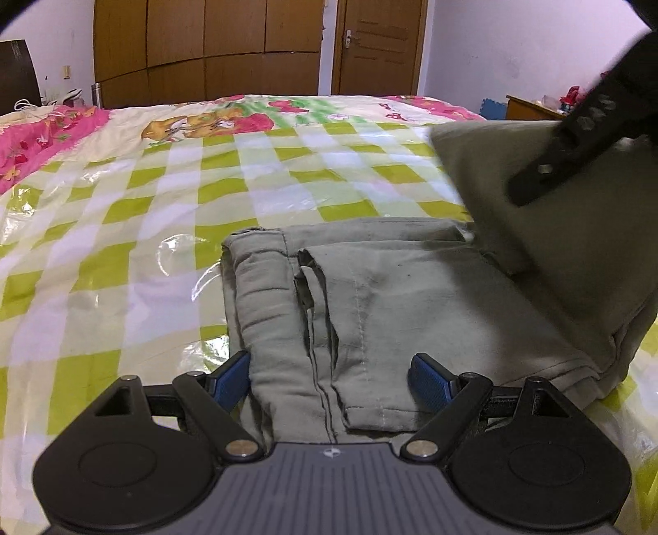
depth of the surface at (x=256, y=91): 1876 millimetres
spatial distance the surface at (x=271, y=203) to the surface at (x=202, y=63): 2150 millimetres
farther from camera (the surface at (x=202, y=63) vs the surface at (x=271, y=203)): The surface at (x=202, y=63)
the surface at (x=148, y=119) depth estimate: 733 millimetres
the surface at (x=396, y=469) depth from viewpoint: 54 millimetres
